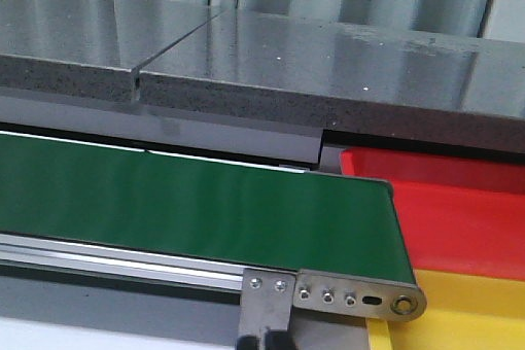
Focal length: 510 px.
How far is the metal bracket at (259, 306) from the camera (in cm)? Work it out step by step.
Real span ≈ 3.2 cm
Edge pixels: (241, 305), (291, 310)
Apparent span = √((291 − 241)² + (310 − 305)²) = 50 px
Depth = focal length × real span / apparent span = 510 × 3.2 / 50 = 32.6 cm
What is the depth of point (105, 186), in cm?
38.8
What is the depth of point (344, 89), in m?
0.60
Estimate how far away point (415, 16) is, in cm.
108.0
